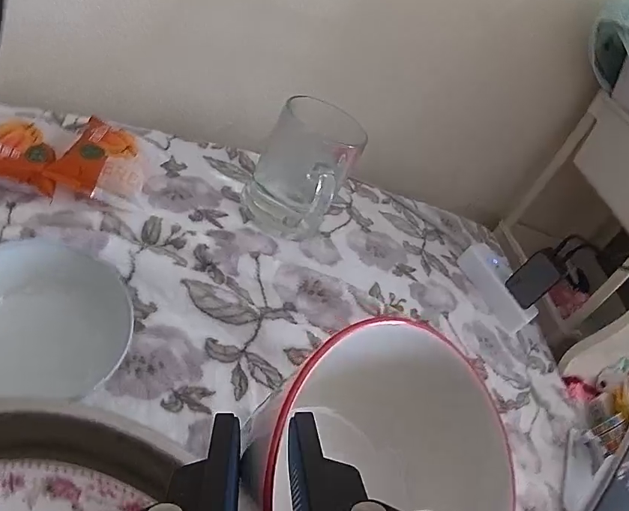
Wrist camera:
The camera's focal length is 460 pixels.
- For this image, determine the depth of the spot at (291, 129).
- 0.375 m
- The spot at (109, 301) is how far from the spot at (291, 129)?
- 0.207 m
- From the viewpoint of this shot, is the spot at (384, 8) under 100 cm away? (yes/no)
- Yes
